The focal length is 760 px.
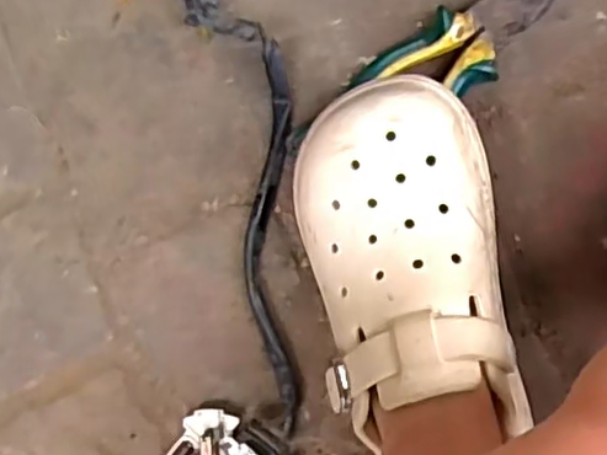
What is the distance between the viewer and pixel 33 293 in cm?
48.7

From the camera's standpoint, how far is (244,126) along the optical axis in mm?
475

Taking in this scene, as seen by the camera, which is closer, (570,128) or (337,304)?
(337,304)

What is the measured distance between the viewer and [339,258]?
1.286ft

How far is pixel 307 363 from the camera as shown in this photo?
47.1 cm

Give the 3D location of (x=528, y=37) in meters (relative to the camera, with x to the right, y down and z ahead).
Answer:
(0.134, -0.113, 0.454)

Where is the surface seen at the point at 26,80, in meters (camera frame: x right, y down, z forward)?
(-0.178, -0.094, 0.491)

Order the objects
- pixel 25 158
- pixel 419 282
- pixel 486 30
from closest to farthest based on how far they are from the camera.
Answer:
pixel 419 282 < pixel 486 30 < pixel 25 158

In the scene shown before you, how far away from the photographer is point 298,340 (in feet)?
1.545

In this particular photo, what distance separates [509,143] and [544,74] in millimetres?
46

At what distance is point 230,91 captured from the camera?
1.556 feet

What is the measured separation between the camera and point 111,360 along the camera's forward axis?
48.3 cm

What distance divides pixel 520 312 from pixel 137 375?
24.2cm

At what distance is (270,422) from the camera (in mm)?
463

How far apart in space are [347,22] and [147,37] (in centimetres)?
12.6

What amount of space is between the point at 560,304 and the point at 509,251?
0.044 m

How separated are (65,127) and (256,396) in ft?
0.688

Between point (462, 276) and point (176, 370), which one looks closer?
point (462, 276)

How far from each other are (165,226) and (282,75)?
12.0 cm

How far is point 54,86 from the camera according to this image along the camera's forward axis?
1.596 ft

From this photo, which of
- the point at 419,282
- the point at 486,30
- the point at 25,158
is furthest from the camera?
the point at 25,158

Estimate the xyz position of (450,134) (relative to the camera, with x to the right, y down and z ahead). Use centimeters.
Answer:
(7.2, -4.6, 37.7)
